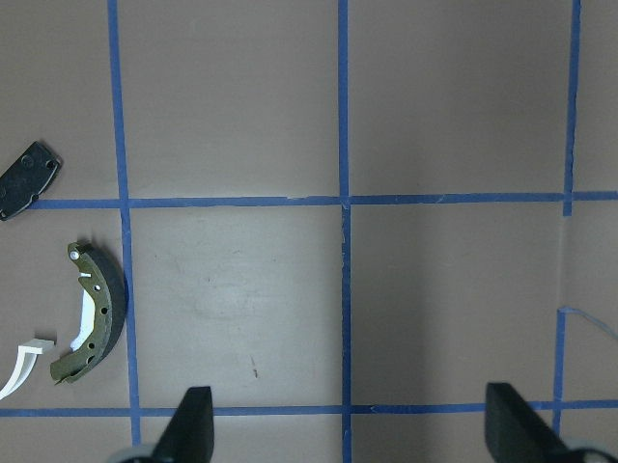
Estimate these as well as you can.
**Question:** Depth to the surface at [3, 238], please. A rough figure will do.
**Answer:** 49 cm

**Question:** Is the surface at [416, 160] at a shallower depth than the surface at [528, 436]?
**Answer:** no

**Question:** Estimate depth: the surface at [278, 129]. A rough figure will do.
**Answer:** 47 cm

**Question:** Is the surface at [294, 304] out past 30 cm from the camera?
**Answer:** yes

